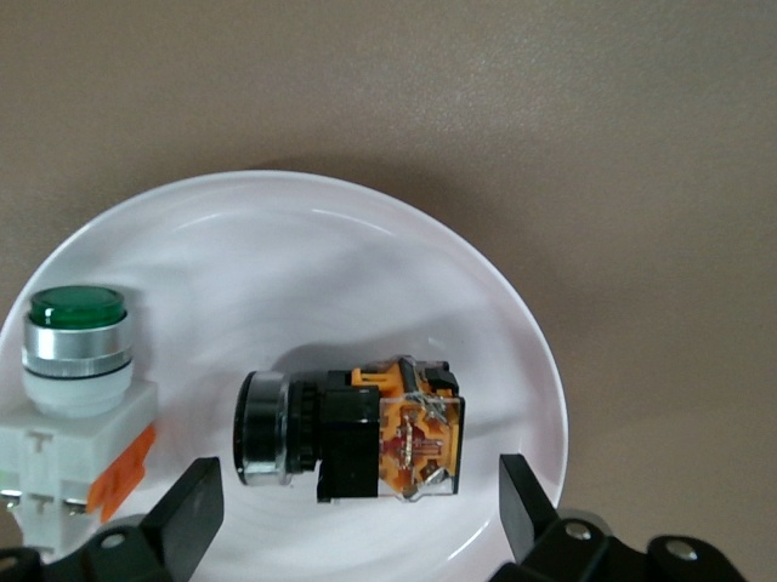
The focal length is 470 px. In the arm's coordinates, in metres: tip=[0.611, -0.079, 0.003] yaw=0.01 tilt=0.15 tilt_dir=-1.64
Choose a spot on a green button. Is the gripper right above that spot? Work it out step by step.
Green button: pixel (77, 306)
Spot straight below the gripper: (360, 463)
Gap right in the picture: about -0.079 m
Gap up in the picture: about 0.062 m
Picture right, in the arm's axes = (cos(yaw), sin(yaw)) = (cos(0.01), sin(0.01)) = (1.000, 0.010)
Picture up, in the arm's axes = (-sin(yaw), cos(yaw)) = (-0.010, 1.000)
Move = gap right * picture right + gap up * picture up = -0.079 * (1.000, 0.010) + 0.062 * (-0.010, 1.000) = (-0.080, 0.061) m
New position = tip + move = (0.611, -0.079) + (-0.080, 0.061) = (0.531, -0.018) m
Distance to move = sqrt((-0.080)^2 + 0.061^2) = 0.101 m
Lined up (within 0.02 m)? 0.101 >= 0.02, so no
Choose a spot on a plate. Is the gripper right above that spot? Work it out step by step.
Plate: pixel (247, 272)
Spot straight below the gripper: (360, 463)
Gap right in the picture: about -0.036 m
Gap up in the picture: about 0.067 m
Picture right, in the arm's axes = (cos(yaw), sin(yaw)) = (cos(0.01), sin(0.01)) = (1.000, 0.010)
Picture up, in the arm's axes = (-sin(yaw), cos(yaw)) = (-0.010, 1.000)
Move = gap right * picture right + gap up * picture up = -0.036 * (1.000, 0.010) + 0.067 * (-0.010, 1.000) = (-0.037, 0.067) m
New position = tip + move = (0.611, -0.079) + (-0.037, 0.067) = (0.574, -0.012) m
Distance to move = sqrt((-0.037)^2 + 0.067^2) = 0.077 m
Lined up (within 0.02 m)? 0.077 >= 0.02, so no
